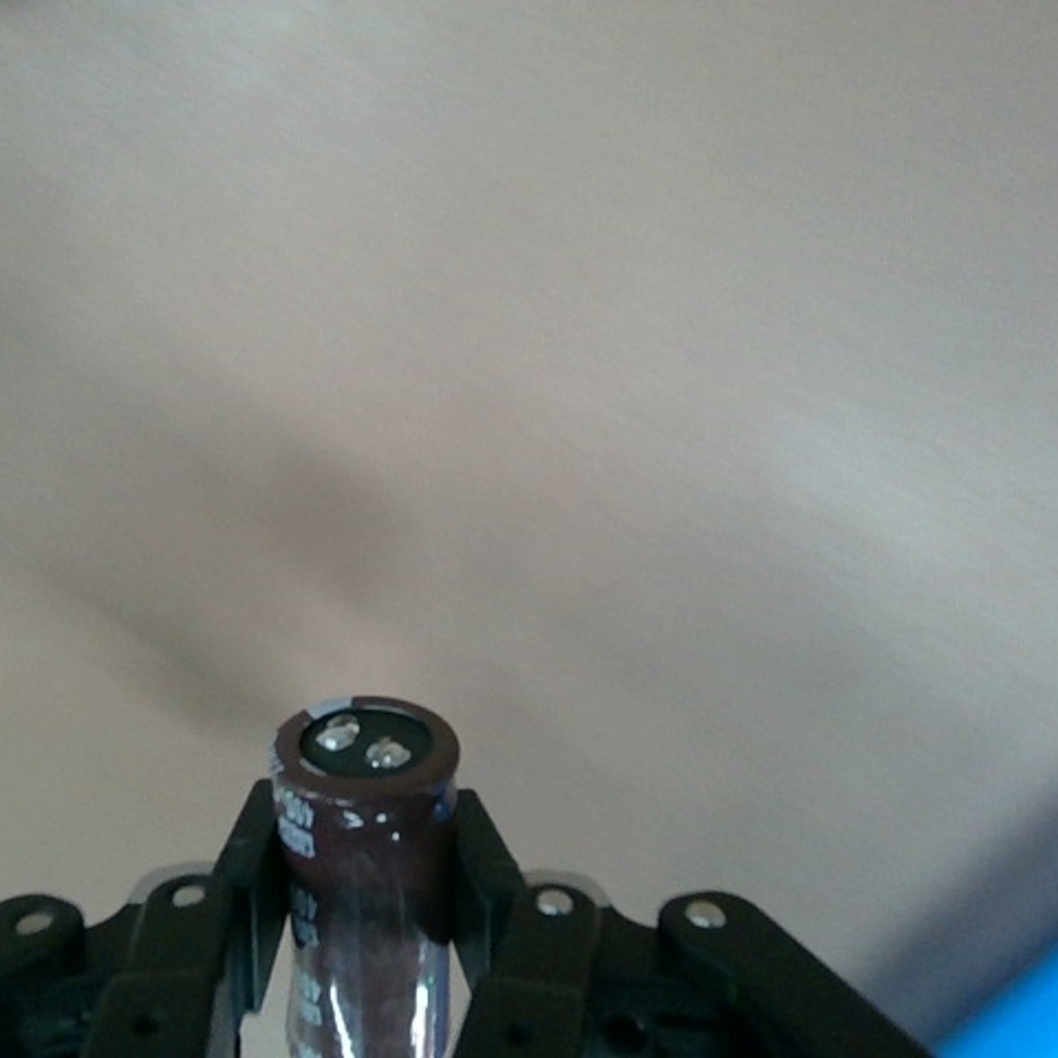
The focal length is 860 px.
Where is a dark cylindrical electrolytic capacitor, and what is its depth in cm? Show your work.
Position in the image: (364, 765)
Opposite edges: (292, 877), (448, 877)
Size in the image = 448 - 292 = 156 px
True size: about 2.5 cm
Distance from the camera = focal length * true size / size in the image = 860 * 2.5 / 156 = 13.8 cm
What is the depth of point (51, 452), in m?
0.207
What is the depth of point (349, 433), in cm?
20.3
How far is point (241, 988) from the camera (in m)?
0.122
